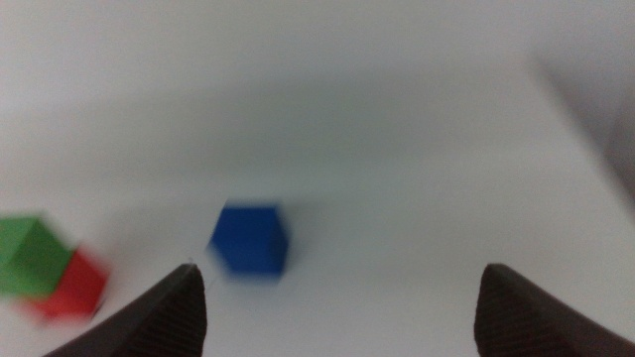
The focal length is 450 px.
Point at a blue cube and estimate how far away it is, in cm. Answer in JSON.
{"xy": [250, 243], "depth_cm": 36.0}
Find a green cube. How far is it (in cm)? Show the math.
Pixel: (34, 254)
Endpoints: (35, 217), (35, 296)
Size in the image = 296 - 217 = 79 px
True size ~ 6.2 cm
Distance = focal length * true size / size in the image = 450 * 6.2 / 79 = 35.3 cm
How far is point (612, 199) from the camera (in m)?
0.393
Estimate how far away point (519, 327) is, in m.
0.095
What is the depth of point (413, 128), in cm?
50.6
